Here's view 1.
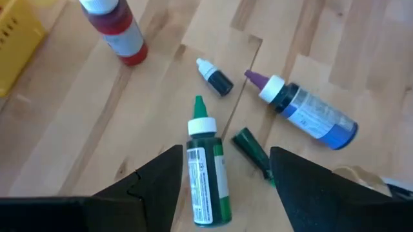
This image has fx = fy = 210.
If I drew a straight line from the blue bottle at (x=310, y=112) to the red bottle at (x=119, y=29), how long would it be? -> ~0.185 meters
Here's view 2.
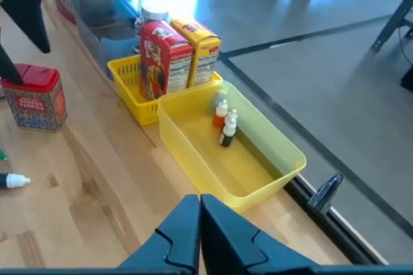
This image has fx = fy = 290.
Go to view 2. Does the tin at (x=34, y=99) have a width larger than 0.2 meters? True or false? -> False.
